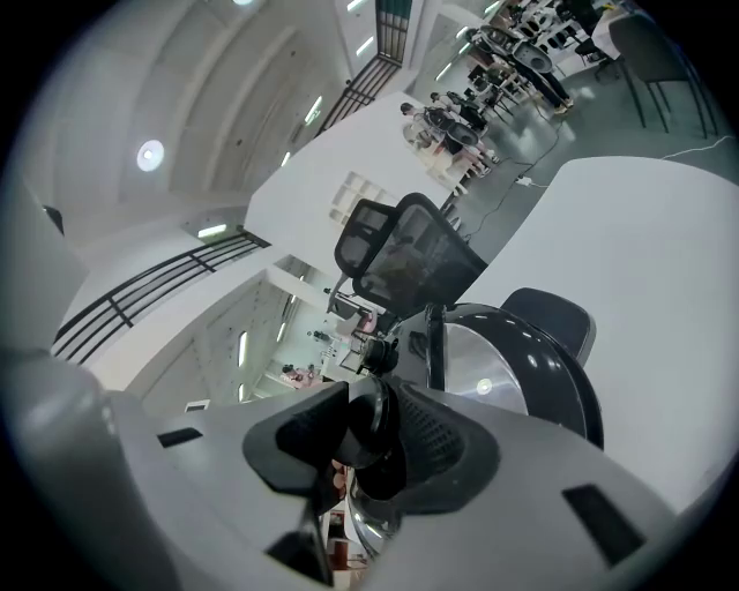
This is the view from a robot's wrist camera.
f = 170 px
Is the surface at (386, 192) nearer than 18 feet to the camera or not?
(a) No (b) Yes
b
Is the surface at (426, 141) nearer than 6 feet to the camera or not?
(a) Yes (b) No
b
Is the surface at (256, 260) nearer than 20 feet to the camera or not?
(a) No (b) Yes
b
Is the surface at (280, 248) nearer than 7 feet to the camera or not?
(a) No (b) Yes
a
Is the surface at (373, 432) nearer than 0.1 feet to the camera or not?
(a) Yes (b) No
b
